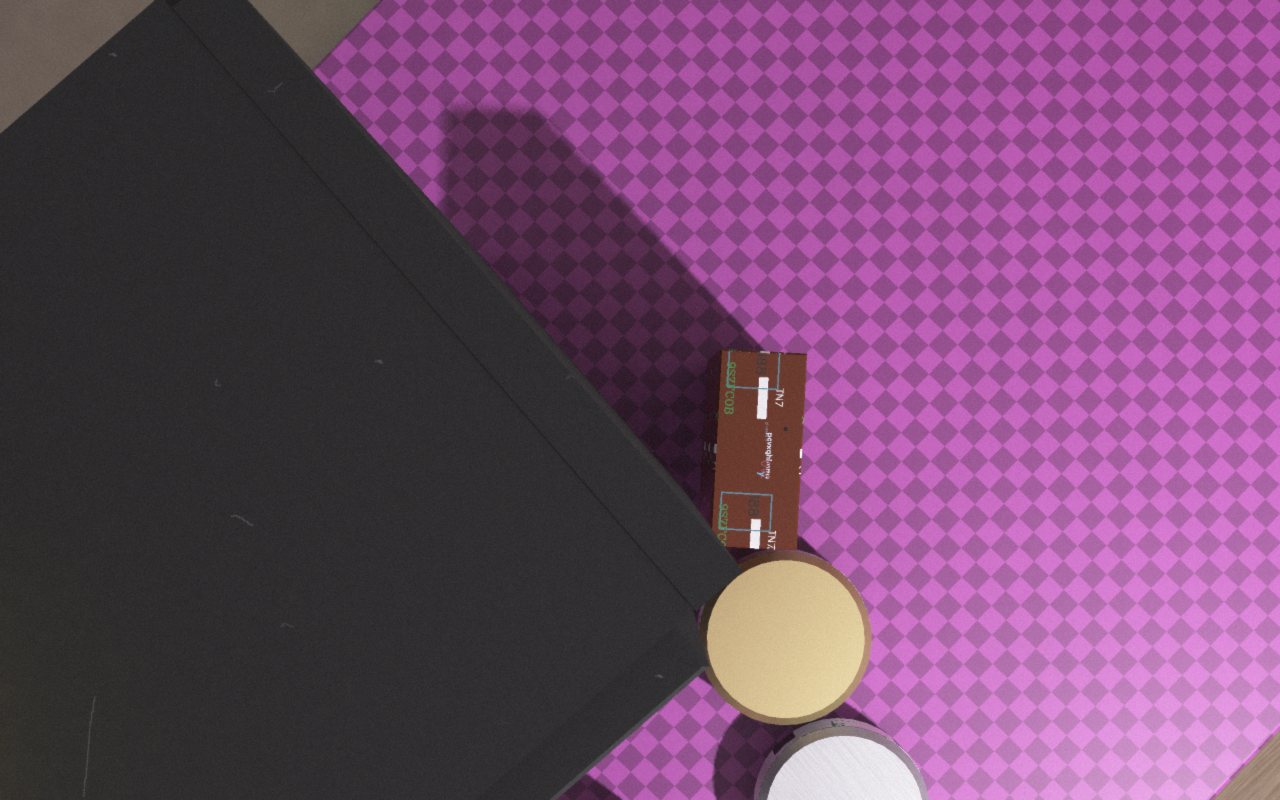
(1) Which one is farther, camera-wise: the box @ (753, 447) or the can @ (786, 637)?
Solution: the can
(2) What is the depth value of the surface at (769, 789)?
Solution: 36.9 inches
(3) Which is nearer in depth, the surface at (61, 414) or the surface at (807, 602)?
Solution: the surface at (61, 414)
